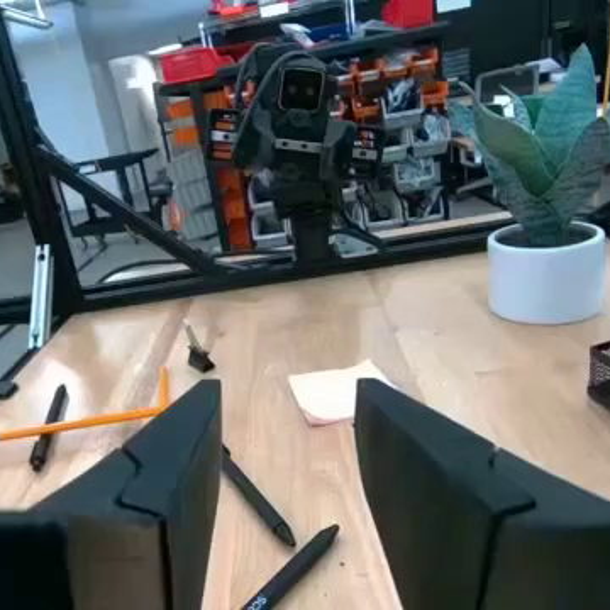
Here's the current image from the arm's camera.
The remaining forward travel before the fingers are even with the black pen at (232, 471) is 21.6 centimetres.
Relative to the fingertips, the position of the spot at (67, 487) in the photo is lower.
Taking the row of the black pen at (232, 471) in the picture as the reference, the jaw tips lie above it.
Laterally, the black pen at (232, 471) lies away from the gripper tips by 1.1 centimetres left.
